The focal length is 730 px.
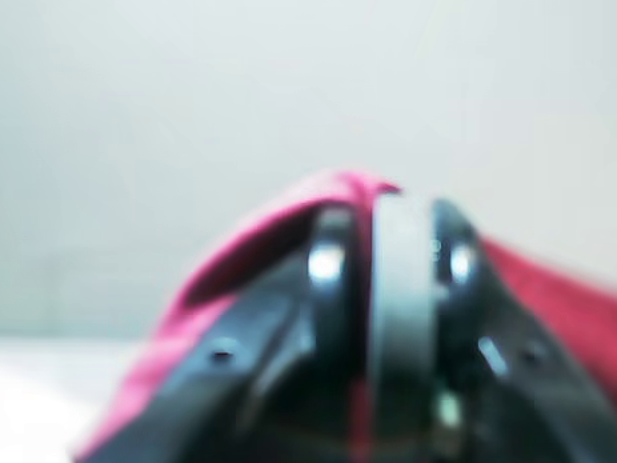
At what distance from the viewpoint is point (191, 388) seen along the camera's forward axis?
0.258ft

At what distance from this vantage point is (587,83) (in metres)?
0.46

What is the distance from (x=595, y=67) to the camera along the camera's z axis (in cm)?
45.5

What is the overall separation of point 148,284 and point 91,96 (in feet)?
0.55

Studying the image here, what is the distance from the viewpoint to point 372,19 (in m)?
0.44

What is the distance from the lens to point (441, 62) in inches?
17.85

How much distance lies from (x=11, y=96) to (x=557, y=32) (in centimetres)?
34.0

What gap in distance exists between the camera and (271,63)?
17.99 inches

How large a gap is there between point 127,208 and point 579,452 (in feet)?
1.63

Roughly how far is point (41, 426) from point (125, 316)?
108mm

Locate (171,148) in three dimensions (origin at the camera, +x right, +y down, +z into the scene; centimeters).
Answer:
(-8.9, -5.4, 50.1)

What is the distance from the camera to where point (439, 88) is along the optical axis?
466mm

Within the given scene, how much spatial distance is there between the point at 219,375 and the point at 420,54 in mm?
398

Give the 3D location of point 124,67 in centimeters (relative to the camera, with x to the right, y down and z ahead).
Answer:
(-10.9, -9.8, 46.2)

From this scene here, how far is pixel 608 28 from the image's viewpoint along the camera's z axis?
1.437ft

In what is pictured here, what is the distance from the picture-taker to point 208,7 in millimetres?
435

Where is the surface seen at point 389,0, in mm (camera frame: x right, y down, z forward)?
(49, -133, 430)
